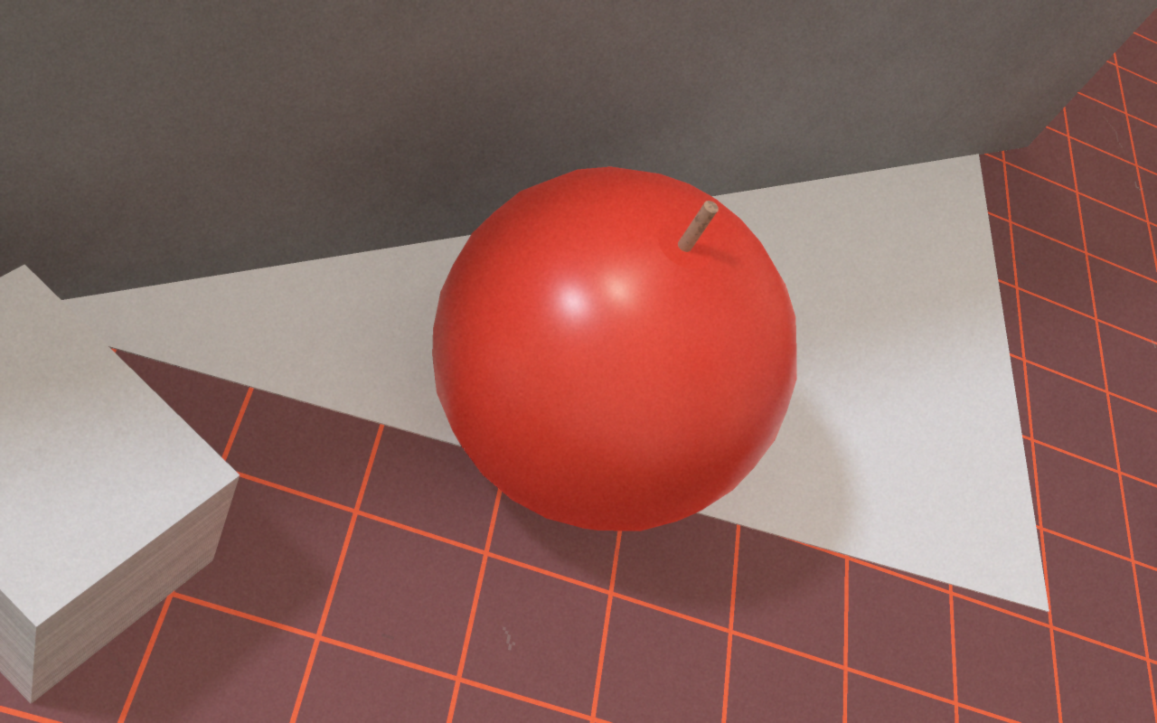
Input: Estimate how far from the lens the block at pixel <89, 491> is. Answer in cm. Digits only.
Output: 18.1
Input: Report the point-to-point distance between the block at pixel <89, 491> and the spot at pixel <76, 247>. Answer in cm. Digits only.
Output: 5.8
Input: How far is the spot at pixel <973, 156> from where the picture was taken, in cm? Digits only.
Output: 36.4
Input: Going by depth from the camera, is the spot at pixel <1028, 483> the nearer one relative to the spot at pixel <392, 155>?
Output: no
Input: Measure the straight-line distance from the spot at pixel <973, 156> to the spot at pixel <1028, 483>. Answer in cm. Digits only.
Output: 11.1
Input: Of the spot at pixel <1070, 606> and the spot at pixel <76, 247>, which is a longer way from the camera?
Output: spot at pixel <1070, 606>
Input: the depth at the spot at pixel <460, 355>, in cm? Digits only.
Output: 21.1
